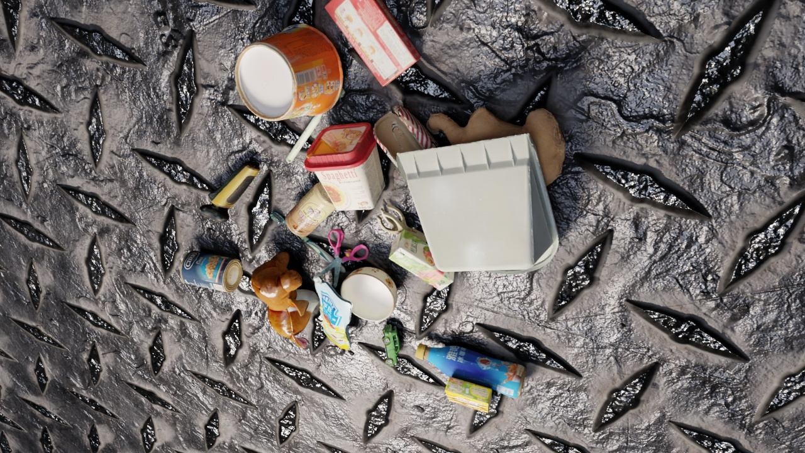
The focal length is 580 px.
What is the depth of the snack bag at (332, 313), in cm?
117.3
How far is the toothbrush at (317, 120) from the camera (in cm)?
102.5
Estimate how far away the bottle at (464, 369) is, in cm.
115.0
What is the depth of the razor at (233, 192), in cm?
114.4
